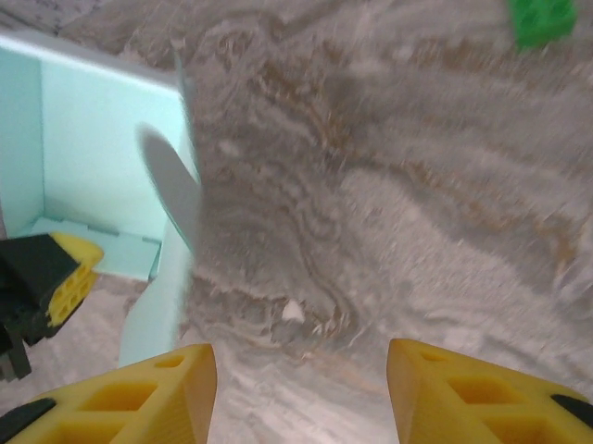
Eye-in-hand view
To get the green block at [542, 20] over to the paper box at [93, 166], would it have to go right or left in the image?
A) left
B) right
=> A)
If the robot picked up the green block at [542, 20] and carried it over to the paper box at [93, 166], would it move up or down in the image?
A) down
B) up
=> A)
